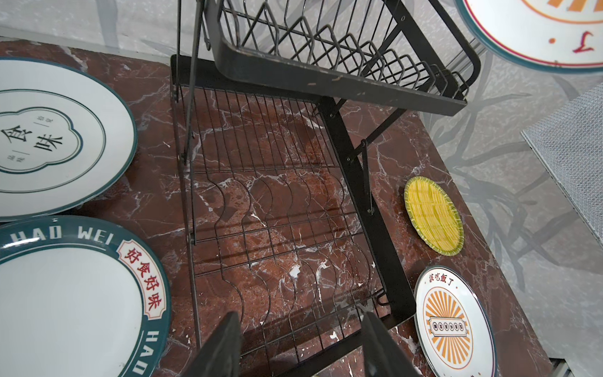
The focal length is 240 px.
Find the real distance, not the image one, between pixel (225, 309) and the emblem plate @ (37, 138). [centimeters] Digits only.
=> 28.9
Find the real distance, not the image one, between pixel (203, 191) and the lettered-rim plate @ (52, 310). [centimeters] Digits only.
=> 18.5
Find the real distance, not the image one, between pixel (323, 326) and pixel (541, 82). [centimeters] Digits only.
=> 72.2
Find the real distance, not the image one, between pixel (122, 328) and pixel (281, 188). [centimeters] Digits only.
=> 25.9
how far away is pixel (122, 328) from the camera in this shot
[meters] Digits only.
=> 0.239
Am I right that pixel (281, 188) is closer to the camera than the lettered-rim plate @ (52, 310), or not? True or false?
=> false
